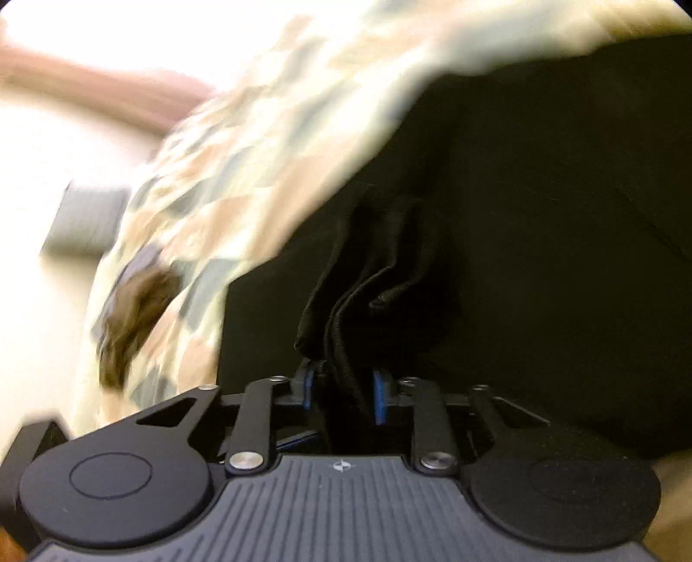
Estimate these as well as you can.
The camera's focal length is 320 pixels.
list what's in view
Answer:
gripper, black cloth, patterned bedsheet, brown bundle, grey object
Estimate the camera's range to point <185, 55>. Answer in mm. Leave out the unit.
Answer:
1325
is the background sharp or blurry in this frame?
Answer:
The background is blurry, especially toward the top.
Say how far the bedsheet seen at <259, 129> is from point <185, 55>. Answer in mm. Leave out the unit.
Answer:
1681
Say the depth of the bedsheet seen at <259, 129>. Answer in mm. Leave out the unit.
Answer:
417
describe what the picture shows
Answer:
A gripper's two fingers are at a bunched-up fold of black fabric spread on a patterned sheet, with a few blurry items off to the left.
